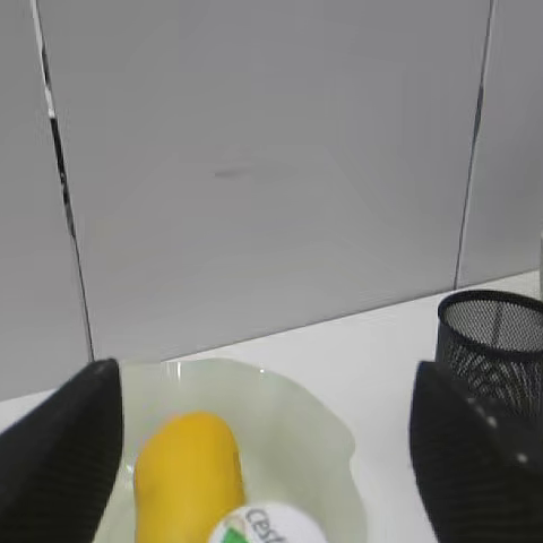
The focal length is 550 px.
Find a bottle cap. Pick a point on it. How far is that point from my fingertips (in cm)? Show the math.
Where the fingertips would meet: pixel (261, 398), depth ≈ 12.0 cm
Bottle cap: pixel (268, 527), depth ≈ 13.9 cm
Ahead = object depth − fingertip depth = 13.9 − 12.0 = 1.9 cm
Right of the fingertips ≈ 0.2 cm
Down from the fingertips ≈ 3.7 cm
Distance = √(ahead² + right² + down²) = √(1.9² + 0.2² + 3.7²) = 4.2 cm
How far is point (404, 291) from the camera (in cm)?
59.7
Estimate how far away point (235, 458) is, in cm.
33.9
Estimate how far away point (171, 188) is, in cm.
45.0
